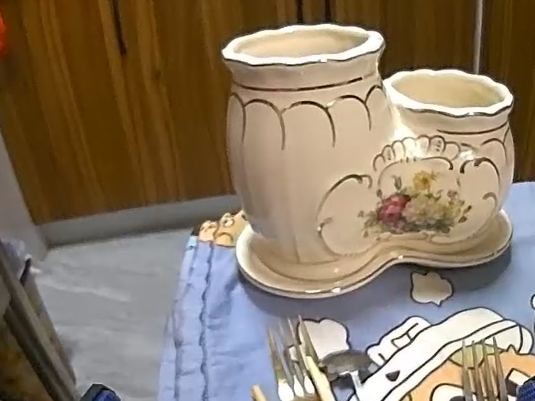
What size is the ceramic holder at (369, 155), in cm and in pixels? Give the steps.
Physical span ~ 14.5 cm
Edges: (364, 28), (378, 276)
Span in pixels = sqrt((378 - 364)**2 + (276 - 28)**2) = 248 px
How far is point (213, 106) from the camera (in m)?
1.10
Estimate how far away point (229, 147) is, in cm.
25.7
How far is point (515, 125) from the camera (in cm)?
100.3
